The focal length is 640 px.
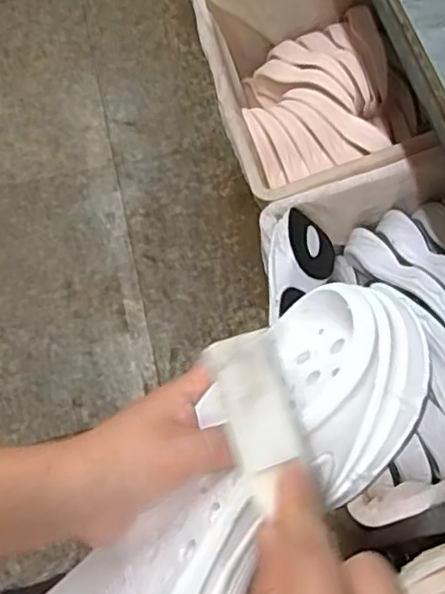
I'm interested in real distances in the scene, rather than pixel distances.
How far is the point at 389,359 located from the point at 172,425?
117 mm

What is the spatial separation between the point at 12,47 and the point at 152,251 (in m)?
0.670

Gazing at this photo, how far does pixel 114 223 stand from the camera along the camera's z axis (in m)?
1.530

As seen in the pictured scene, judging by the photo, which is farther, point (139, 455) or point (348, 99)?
point (348, 99)

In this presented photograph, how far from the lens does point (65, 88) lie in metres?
1.670

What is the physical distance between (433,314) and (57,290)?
899mm

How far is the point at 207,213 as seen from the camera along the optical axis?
5.082 ft

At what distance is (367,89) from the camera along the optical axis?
43.11 inches

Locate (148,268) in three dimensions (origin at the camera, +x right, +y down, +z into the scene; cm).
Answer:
(-17.3, -7.2, 155.3)

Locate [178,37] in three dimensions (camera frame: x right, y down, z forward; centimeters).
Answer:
(-11.8, -69.9, 169.8)

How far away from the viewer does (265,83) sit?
121.9 centimetres

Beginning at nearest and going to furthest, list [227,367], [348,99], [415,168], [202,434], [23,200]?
[227,367] → [202,434] → [415,168] → [348,99] → [23,200]

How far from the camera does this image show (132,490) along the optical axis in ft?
1.098

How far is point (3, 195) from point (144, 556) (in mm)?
1367

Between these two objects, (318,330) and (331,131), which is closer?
(318,330)

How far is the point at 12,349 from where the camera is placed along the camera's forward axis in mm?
1405

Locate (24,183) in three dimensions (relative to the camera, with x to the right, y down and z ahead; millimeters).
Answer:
(-472, -277, 1578)

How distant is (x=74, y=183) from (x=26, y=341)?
0.405m

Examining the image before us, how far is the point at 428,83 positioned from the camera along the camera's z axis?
1.642ft

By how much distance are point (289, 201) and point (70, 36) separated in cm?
111.6

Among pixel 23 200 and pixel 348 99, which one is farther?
pixel 23 200

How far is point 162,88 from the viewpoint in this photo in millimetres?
1680

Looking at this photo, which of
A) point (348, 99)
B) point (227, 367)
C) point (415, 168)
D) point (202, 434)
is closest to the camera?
point (227, 367)
